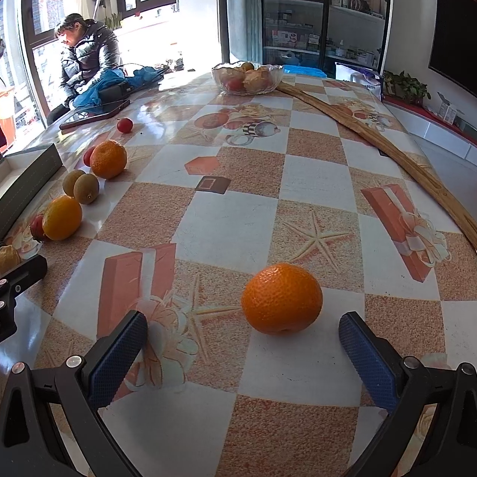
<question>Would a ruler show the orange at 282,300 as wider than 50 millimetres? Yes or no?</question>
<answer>no</answer>
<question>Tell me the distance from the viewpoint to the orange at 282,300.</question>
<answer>Estimated at 88 millimetres.</answer>
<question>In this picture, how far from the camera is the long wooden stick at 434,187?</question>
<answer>About 162 millimetres.</answer>
